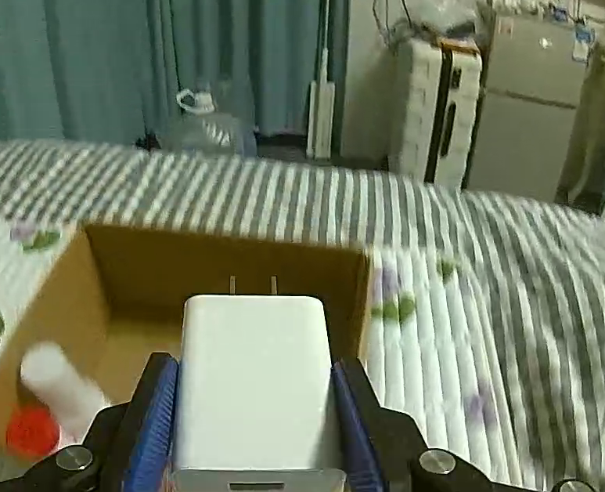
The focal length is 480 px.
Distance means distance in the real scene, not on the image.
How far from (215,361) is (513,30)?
1.735m

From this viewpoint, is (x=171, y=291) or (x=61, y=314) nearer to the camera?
(x=61, y=314)

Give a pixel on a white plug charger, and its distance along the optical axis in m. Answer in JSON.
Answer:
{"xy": [257, 399], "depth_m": 0.105}

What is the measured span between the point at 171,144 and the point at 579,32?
1529 mm

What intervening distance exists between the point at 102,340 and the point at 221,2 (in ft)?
6.502

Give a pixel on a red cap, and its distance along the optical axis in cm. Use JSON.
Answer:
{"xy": [31, 429], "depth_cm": 25.8}

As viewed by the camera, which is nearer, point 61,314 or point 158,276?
point 61,314

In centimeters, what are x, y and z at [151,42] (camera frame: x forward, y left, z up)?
(203.1, 68.7, 95.0)

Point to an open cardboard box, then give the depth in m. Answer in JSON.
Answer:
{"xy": [224, 265], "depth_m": 0.353}

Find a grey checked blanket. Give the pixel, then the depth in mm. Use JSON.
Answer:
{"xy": [570, 281], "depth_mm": 379}

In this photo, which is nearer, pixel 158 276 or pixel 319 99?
pixel 158 276

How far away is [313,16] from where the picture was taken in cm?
196.2

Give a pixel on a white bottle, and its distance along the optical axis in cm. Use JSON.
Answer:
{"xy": [59, 382], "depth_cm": 26.5}

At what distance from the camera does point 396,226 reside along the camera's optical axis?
1.660 feet

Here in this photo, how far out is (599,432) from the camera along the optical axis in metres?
0.268

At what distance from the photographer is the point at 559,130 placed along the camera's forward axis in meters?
1.621

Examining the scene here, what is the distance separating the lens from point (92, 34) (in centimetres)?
157.2

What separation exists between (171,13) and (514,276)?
2.064 meters

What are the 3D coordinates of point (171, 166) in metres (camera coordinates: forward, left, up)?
(0.591, 0.164, 0.101)

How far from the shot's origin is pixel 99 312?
37.6cm

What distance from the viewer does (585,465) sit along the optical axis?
25.5 cm

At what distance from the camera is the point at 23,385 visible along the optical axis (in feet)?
0.901
